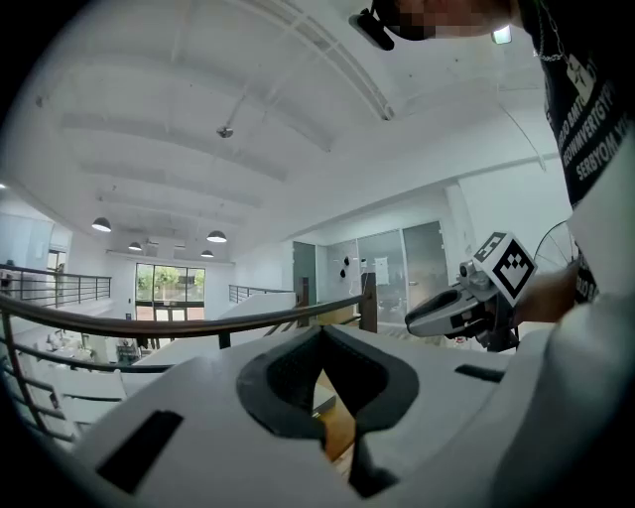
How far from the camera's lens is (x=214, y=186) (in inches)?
140.96

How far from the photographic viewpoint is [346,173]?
230.1cm

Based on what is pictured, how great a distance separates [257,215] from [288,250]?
5.899 feet

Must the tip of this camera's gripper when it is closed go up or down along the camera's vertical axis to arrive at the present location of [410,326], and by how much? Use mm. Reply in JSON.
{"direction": "down", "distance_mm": 61}

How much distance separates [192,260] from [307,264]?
199.03 inches

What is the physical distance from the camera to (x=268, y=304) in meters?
2.452

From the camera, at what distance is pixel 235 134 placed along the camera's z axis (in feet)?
7.315

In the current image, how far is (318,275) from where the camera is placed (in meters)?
4.954

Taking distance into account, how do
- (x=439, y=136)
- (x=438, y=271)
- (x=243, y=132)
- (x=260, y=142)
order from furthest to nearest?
(x=438, y=271) > (x=260, y=142) > (x=243, y=132) > (x=439, y=136)

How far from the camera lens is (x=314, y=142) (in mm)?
2353

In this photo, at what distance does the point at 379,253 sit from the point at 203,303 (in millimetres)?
7410

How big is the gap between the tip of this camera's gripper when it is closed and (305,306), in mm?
2931

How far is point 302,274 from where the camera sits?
14.665 ft

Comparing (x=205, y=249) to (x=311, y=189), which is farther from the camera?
(x=205, y=249)

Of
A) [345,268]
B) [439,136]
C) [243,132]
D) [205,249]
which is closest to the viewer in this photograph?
[439,136]

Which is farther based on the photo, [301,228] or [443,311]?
[301,228]

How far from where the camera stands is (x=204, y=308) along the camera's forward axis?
5.317 metres

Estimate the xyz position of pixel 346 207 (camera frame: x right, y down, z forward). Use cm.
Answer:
(43.3, -70.4, 225.0)

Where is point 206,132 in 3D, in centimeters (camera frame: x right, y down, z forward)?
(-216.0, -234.0, 202.2)

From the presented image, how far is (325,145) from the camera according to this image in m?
2.532

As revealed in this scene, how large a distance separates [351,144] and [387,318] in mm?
4054

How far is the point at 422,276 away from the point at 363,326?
2.408 metres

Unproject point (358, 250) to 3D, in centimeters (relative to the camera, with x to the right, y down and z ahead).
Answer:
(119.4, -8.2, 440.7)

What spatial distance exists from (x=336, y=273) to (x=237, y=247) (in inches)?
168.14

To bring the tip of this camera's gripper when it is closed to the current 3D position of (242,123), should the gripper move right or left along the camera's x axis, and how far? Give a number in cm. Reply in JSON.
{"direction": "left", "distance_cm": 136.9}

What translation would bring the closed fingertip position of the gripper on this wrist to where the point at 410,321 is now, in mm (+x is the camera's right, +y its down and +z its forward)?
(137, 56, 94)
